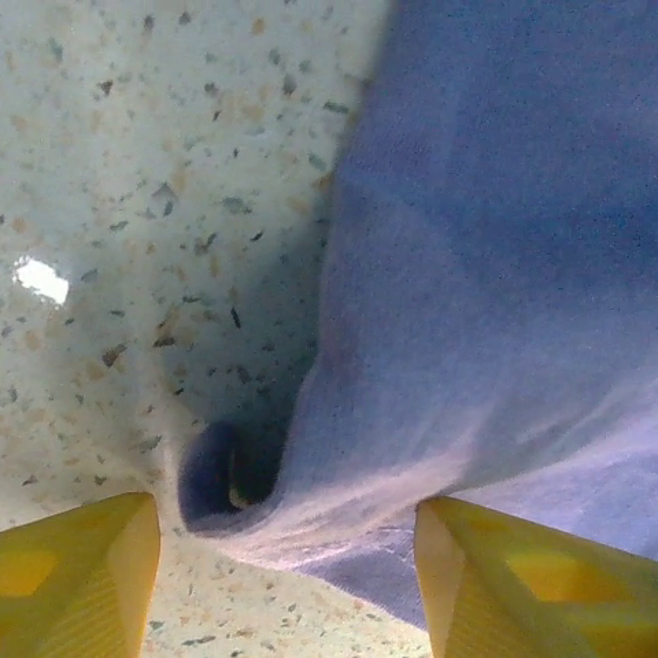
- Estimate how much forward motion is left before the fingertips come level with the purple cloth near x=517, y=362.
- 0.5 cm
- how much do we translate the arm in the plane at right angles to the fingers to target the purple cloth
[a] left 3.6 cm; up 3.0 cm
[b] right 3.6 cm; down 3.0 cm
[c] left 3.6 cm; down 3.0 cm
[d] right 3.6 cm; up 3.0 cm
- d
